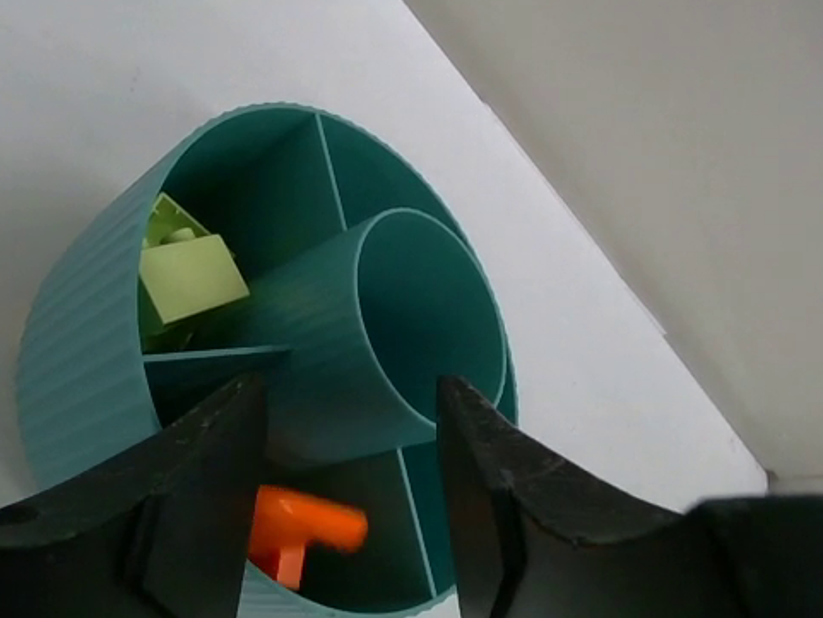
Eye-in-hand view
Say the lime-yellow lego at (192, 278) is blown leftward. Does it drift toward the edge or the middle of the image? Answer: The edge
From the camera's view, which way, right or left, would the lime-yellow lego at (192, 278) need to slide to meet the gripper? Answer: Right
